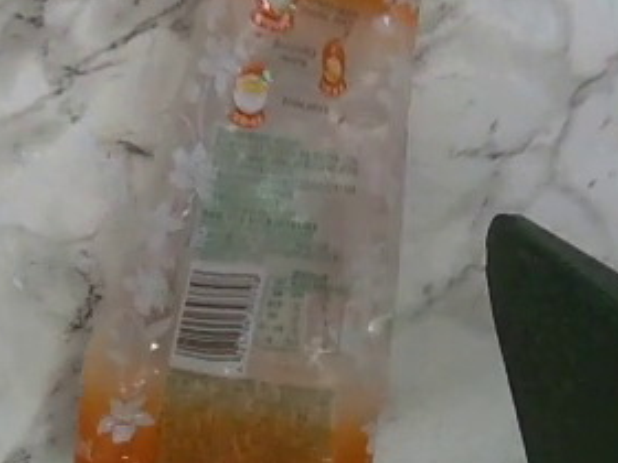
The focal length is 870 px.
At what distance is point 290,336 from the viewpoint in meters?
0.246

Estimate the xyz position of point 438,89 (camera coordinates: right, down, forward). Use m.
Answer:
(0.044, -0.049, 0.293)

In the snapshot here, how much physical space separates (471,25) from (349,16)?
0.263 feet

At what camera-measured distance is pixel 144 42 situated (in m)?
0.267

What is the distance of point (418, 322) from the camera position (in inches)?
11.50

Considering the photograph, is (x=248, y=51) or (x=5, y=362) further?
(x=5, y=362)

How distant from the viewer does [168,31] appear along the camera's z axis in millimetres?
269

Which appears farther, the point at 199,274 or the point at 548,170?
the point at 548,170

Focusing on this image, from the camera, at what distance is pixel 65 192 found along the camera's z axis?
10.29 inches

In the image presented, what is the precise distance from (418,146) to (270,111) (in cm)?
7.9

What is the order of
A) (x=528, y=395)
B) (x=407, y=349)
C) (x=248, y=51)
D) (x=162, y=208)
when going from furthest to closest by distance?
(x=407, y=349), (x=162, y=208), (x=248, y=51), (x=528, y=395)

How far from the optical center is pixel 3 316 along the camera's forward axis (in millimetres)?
257

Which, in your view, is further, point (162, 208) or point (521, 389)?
point (162, 208)

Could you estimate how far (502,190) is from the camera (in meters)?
0.300

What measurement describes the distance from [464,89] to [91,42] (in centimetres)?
12.6

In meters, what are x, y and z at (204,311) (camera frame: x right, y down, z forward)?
(-0.029, 0.021, 0.239)

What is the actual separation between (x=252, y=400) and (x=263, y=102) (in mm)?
82

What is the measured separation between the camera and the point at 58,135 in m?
0.260

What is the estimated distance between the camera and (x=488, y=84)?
29.8 centimetres

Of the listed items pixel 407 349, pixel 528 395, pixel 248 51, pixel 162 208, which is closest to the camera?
pixel 528 395

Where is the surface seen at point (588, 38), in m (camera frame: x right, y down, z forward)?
(0.100, -0.069, 0.309)

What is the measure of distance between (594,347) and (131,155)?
0.615 ft

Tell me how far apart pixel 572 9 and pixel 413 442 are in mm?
160
